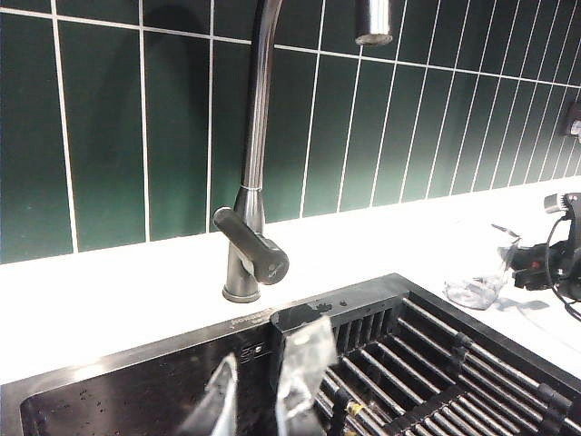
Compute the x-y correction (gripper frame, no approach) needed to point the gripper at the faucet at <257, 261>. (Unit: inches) 1.4 in left, 6.4 in down
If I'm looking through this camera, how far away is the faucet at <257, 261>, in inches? 16.6 in
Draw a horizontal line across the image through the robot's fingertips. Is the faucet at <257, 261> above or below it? above
